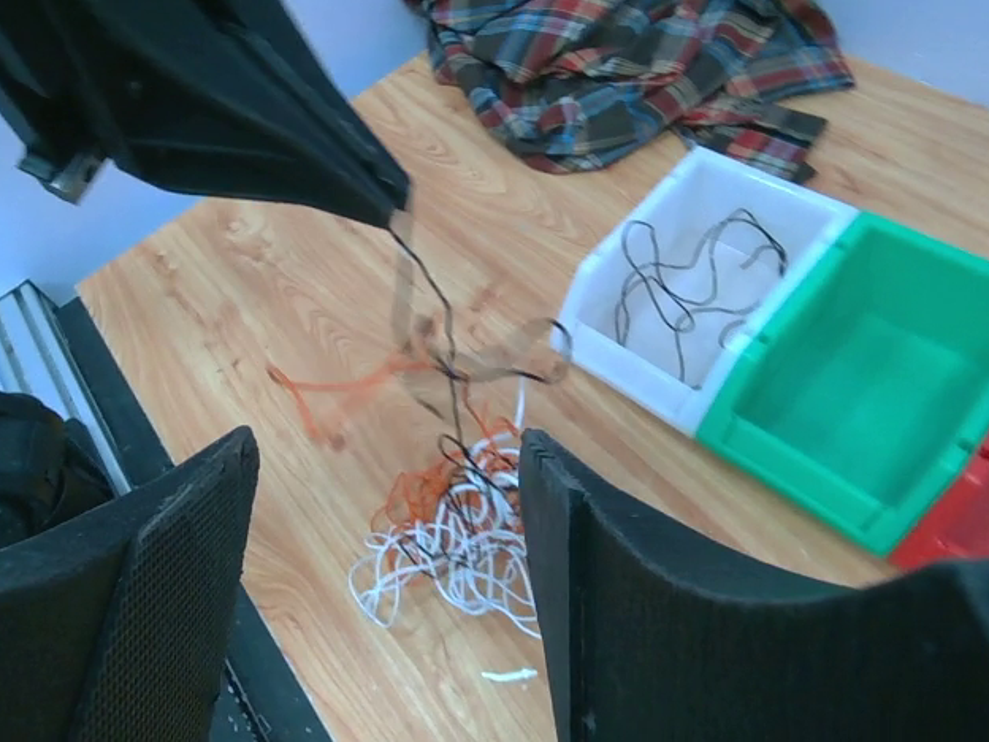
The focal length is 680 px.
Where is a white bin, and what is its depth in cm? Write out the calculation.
Position in the image: (715, 187)
Endpoints: (610, 385), (766, 175)
Span in pixels = √((766 - 610)² + (385 - 175)²) = 262 px
True span ≈ 18.5 cm
Distance = focal length · true span / span in pixels = 680 · 18.5 / 262 = 48.0 cm
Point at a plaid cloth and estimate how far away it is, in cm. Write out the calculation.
Position in the image: (593, 64)
Endpoints: (439, 81), (851, 81)
Span in pixels = 851 - 439 = 412 px
True span ≈ 38.8 cm
Distance = focal length · true span / span in pixels = 680 · 38.8 / 412 = 64.0 cm
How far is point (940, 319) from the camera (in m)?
0.45
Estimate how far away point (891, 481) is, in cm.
42.4
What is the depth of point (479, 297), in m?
0.57
